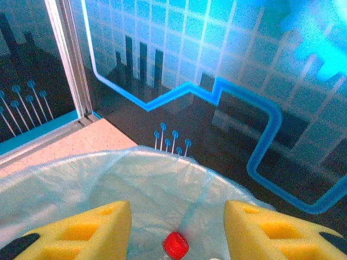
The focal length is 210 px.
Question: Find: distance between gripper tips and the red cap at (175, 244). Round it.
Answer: Looks like 19 cm.

